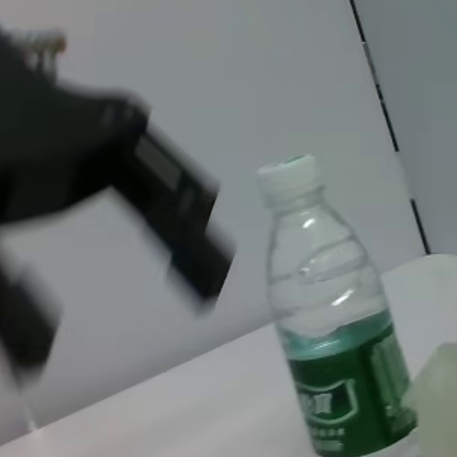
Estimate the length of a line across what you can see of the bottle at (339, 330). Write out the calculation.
Physical size ≈ 5.9 cm
Endpoints: (282, 347), (392, 315)
Apparent size = √((392 - 282)² + (347 - 315)²) = 115 px
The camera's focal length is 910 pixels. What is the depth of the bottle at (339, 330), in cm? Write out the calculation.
Depth = focal length × physical size / apparent size = 910 × 5.9 / 115 = 46.7 cm
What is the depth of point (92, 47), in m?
0.812
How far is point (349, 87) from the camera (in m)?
0.919
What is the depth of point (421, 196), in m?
0.929
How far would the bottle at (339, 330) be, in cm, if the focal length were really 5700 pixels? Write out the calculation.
Depth = focal length × physical size / apparent size = 5700 × 5.9 / 115 = 292.4 cm
